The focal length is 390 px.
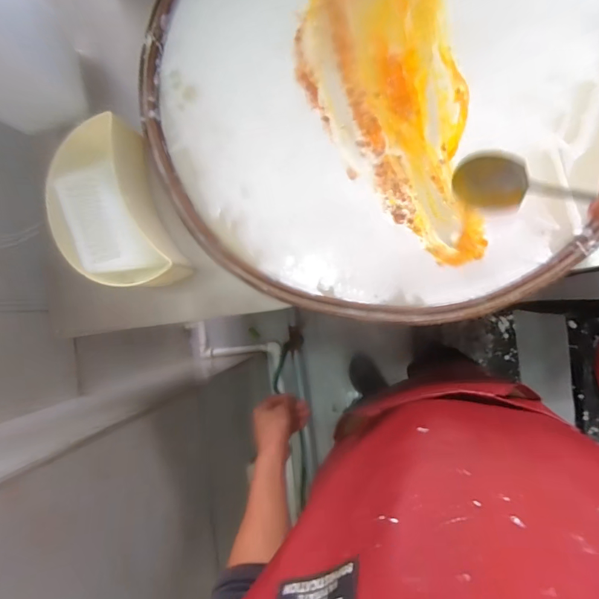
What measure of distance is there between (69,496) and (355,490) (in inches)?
14.00

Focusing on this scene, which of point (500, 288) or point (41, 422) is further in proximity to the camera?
point (41, 422)

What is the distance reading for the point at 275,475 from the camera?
1.782 feet

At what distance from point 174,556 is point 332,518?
517mm

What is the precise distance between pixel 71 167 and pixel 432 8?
51.2 centimetres

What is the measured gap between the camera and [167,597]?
605 mm

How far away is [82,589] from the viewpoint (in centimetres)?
46.1

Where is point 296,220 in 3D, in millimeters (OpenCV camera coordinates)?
(-4, -103, 509)

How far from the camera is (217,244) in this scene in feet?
1.661

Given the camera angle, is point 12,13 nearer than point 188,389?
Yes

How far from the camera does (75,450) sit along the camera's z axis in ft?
1.530

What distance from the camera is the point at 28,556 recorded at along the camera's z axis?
389 millimetres

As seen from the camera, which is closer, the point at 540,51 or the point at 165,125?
the point at 540,51

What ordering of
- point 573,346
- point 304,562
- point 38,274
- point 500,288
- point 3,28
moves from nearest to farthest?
point 304,562
point 500,288
point 3,28
point 38,274
point 573,346

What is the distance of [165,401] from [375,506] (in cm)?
51.2

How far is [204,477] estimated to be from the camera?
783 millimetres

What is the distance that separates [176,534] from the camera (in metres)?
0.658

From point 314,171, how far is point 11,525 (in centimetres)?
50.2

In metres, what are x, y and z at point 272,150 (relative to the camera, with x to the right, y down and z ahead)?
(-0.037, -0.200, 0.520)

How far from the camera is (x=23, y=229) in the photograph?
72.0cm

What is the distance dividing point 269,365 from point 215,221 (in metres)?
0.984

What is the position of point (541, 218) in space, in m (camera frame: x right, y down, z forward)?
(0.277, -0.092, 0.446)

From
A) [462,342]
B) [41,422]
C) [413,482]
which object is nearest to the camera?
[413,482]
